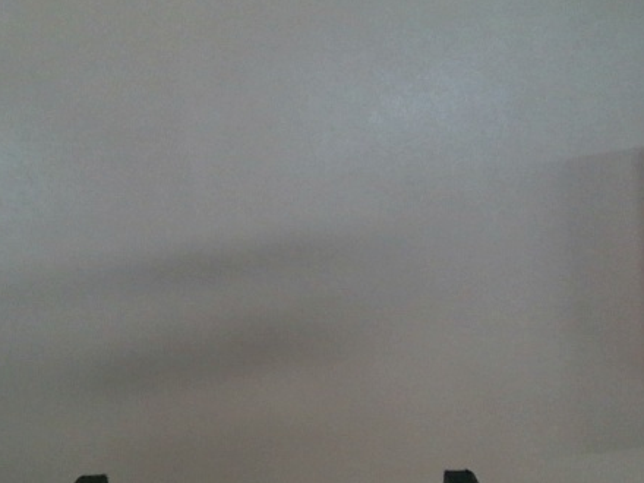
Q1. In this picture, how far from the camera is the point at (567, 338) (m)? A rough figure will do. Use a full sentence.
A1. The point at (567, 338) is at a depth of 0.62 metres.

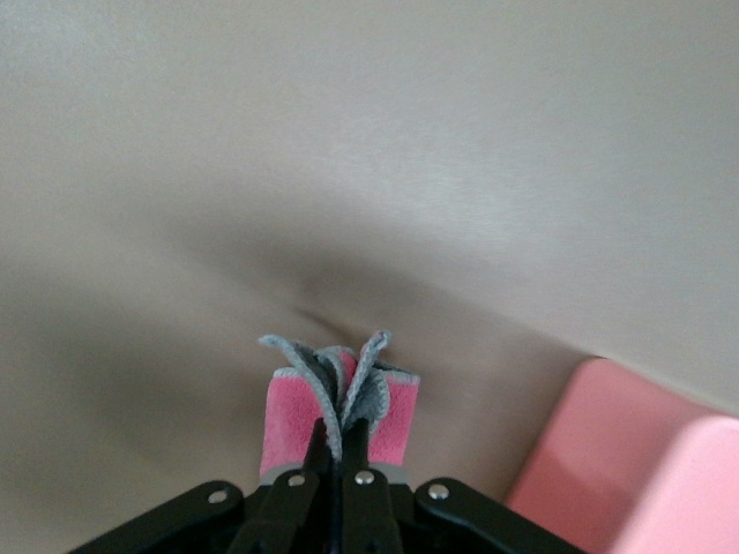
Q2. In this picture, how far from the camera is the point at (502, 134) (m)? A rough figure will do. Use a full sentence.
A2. The point at (502, 134) is at a depth of 0.24 metres.

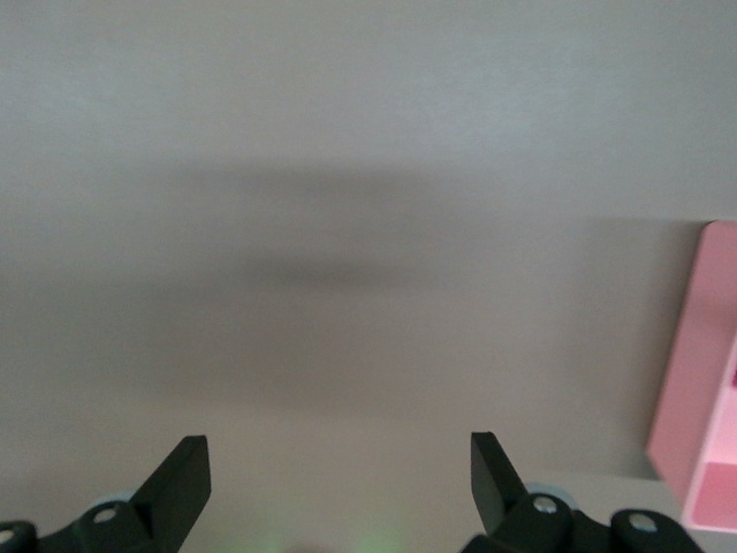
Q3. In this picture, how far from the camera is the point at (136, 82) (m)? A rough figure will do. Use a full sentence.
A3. The point at (136, 82) is at a depth of 0.49 metres.

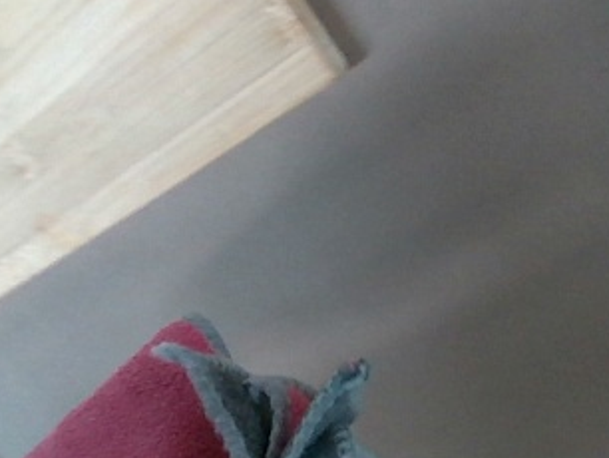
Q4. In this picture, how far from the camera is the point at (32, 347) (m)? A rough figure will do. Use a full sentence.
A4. The point at (32, 347) is at a depth of 0.48 metres.

